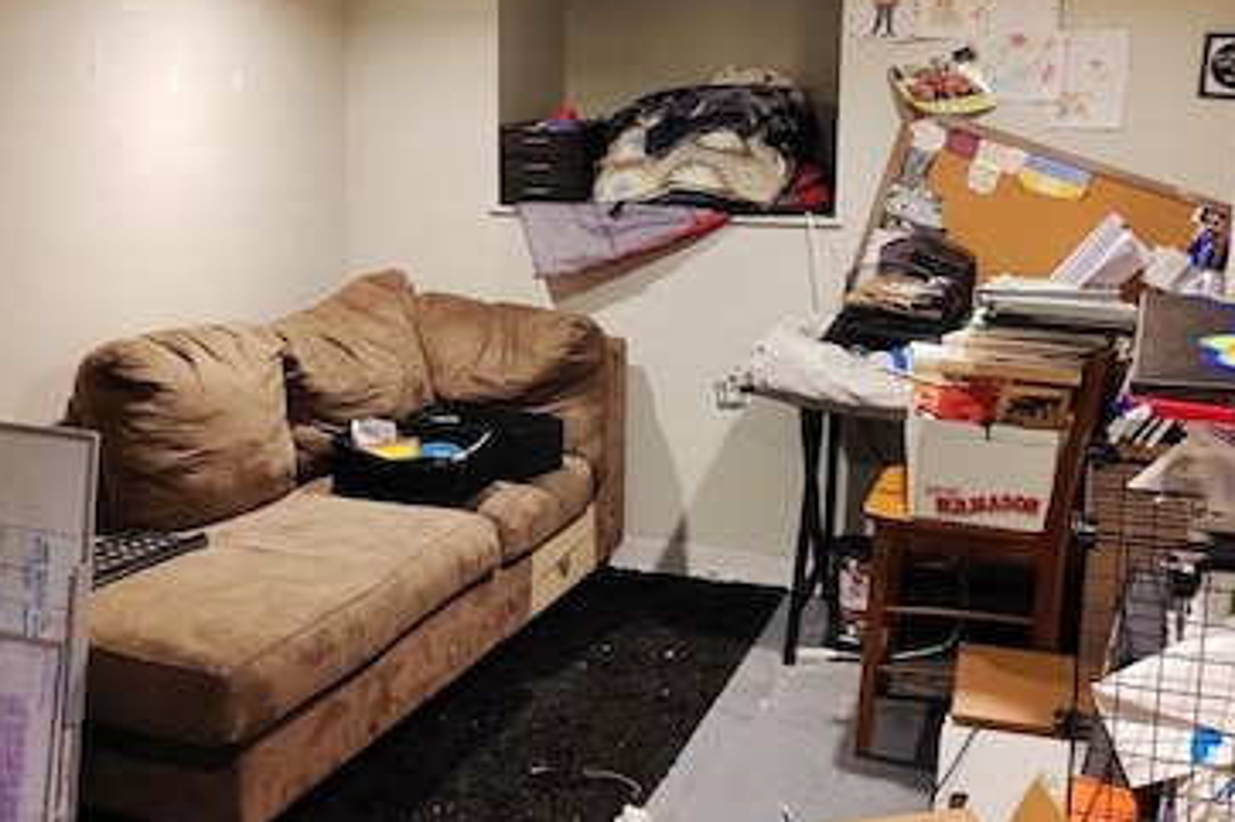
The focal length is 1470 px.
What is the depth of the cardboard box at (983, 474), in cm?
316.4
